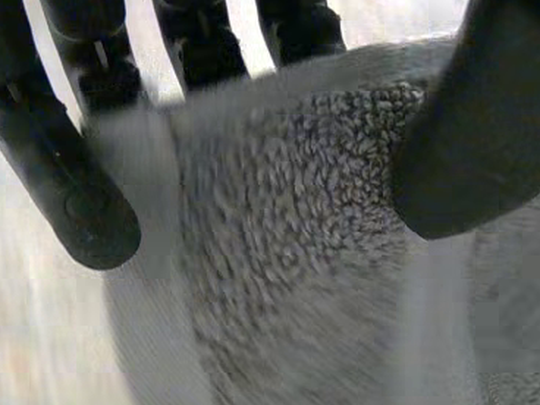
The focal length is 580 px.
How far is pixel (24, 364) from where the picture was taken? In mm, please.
Around 541 mm
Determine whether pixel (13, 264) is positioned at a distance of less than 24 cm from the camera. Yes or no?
No
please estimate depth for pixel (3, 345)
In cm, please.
Around 55.3 cm
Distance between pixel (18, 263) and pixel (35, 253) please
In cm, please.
Around 2.1 cm
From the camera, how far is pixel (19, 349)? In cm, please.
Around 54.9 cm
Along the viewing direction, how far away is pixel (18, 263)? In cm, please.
Around 59.7 cm
